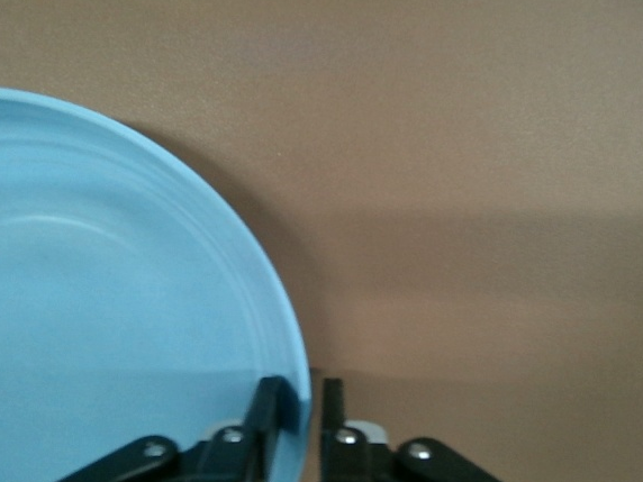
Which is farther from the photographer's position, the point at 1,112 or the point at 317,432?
the point at 317,432

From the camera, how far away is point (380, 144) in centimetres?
15.2

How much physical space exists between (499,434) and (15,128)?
0.205 meters

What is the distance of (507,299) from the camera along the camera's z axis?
0.159m

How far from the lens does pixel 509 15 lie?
5.68 inches

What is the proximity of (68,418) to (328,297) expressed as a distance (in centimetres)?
11.1

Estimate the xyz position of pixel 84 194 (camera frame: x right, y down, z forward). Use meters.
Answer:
(-0.082, -0.016, 0.152)

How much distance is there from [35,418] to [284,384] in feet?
0.331

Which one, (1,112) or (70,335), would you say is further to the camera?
(70,335)

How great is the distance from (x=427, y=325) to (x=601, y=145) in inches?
3.49

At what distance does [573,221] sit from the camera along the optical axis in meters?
0.154

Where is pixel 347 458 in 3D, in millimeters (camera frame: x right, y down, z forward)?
(7, 54, 107)

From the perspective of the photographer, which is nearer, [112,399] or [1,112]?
[1,112]

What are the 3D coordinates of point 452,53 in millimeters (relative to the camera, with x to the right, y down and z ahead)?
(45, -64, 147)

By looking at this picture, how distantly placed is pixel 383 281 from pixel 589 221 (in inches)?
3.04

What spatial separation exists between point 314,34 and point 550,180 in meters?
0.097

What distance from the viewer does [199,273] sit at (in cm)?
15.5

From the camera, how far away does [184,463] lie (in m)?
0.113

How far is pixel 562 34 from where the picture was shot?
14.5 centimetres

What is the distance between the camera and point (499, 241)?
15.6 centimetres

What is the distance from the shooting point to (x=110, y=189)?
150 millimetres
